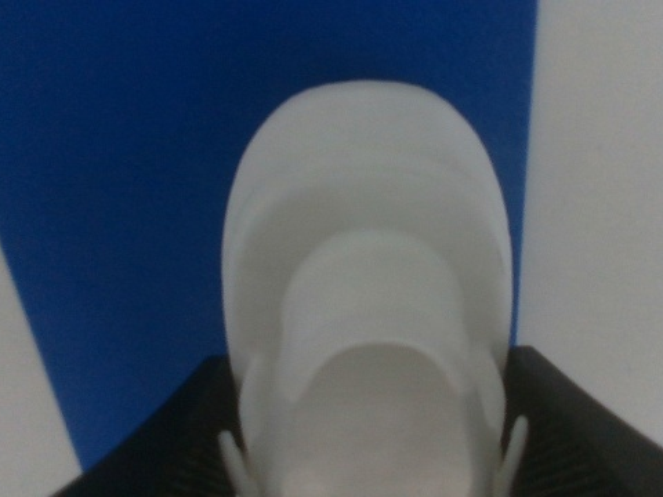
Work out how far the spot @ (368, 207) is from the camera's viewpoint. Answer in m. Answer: 0.124 meters
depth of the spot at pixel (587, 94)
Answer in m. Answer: 0.118 meters
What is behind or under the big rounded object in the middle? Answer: The rounded object is over a flat blue area.
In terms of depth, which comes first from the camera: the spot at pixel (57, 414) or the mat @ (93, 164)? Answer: The mat @ (93, 164)
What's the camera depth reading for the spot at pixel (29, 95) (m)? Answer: 0.127 meters
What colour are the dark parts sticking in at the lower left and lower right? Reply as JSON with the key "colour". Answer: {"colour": "black"}
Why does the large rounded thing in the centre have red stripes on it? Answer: It has no red stripes; it is plain white.
